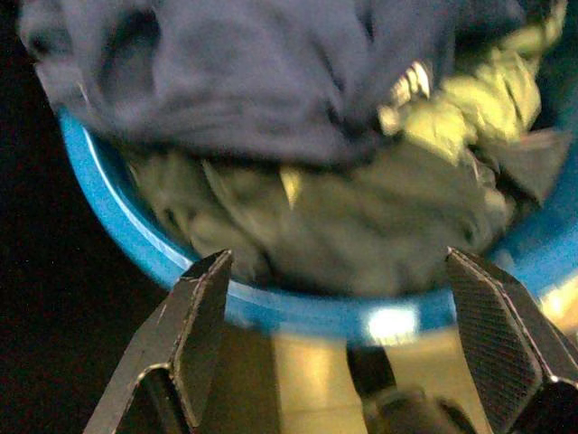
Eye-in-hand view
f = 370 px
Is the gap between the camera and the point at (451,166) smaller than 40 cm? Yes or no?
Answer:
Yes.
Which is the more faraway one, the point at (449,31) or the point at (316,70)?
Answer:
The point at (316,70).
Depth ordering question: the point at (418,304) in front of the point at (465,240) relative to the camera? Yes or no?
Answer:
Yes.
Need depth of the point at (81,88) from the camera. In centimetres, please.
Answer:
Around 15.1 cm.
Checking: how far is the point at (318,118) from my camera right now, in centimetres?
Answer:
Around 14.8 cm.
What's the as-the-crow-flies distance from the point at (418,304) to the point at (318,118), in centimetres?
Answer:
Around 8.6 cm.
Say how far the point at (451,166) is from the point at (449,31). In centimetres, please.
Answer:
Around 9.8 cm.
